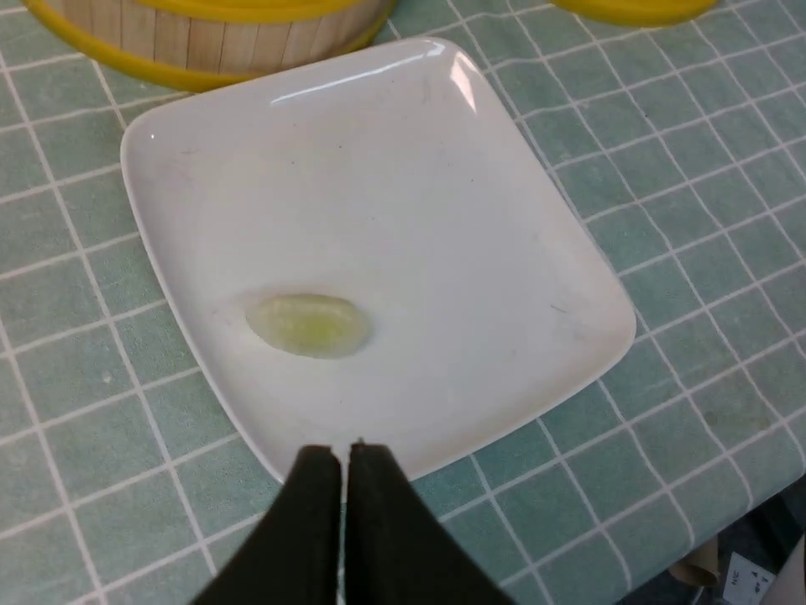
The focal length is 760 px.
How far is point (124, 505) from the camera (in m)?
0.346
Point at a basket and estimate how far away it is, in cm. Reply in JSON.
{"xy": [194, 44], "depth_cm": 40.9}
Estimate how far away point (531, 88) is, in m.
0.507
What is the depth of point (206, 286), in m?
0.391
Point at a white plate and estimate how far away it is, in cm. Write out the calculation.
Pixel: (339, 179)
Edges: (285, 72), (471, 450)
Size in pixels = sqrt((471 - 285)**2 + (450 - 72)**2) = 421 px
Physical size ~ 23.5 cm
Depth = focal length * physical size / size in pixels = 760 * 23.5 / 421 = 42.4 cm
